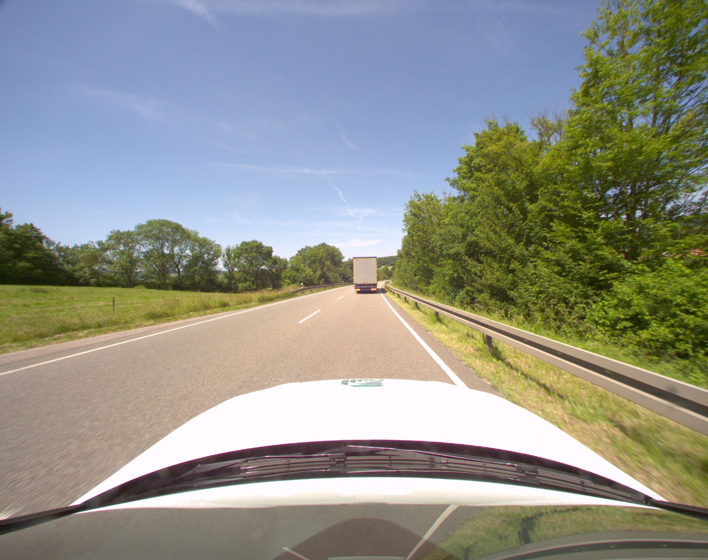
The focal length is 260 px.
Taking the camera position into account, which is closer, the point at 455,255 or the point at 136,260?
the point at 455,255

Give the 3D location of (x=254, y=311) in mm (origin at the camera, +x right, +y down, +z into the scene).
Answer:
(-5391, 1662, 13710)

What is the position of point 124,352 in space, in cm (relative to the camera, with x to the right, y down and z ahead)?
(-517, 162, 586)

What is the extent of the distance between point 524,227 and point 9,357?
1506 cm

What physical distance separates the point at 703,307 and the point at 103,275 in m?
107

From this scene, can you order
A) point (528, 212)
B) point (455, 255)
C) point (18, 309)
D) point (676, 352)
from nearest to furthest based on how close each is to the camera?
point (676, 352), point (528, 212), point (455, 255), point (18, 309)

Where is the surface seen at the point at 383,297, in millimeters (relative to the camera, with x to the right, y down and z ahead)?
(2012, 1577, 22101)

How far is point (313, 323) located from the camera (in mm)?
9440

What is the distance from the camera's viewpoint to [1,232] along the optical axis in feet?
213

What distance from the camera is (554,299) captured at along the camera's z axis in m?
6.68

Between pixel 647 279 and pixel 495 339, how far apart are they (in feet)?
12.7

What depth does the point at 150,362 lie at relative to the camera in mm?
5101

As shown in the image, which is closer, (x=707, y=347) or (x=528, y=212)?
(x=707, y=347)

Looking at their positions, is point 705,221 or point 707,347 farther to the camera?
point 705,221

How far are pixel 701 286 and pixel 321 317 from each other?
9.95 metres

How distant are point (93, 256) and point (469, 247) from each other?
95.6 meters

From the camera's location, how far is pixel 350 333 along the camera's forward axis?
7.55m

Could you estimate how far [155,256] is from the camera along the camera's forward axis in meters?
78.6

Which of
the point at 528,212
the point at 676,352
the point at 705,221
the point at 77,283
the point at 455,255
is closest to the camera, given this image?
the point at 676,352

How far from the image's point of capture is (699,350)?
174 inches

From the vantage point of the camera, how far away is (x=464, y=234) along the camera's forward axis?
13.7 meters

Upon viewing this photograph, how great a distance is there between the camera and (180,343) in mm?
6585

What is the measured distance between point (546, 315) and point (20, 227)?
120 metres
